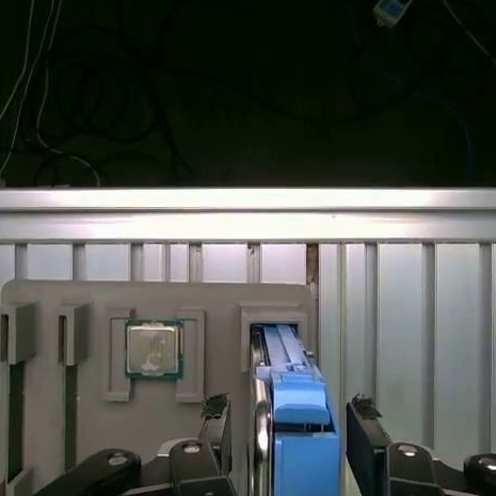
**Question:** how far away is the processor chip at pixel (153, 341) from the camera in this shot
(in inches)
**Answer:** 10.4

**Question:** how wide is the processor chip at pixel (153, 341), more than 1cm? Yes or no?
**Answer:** Yes.

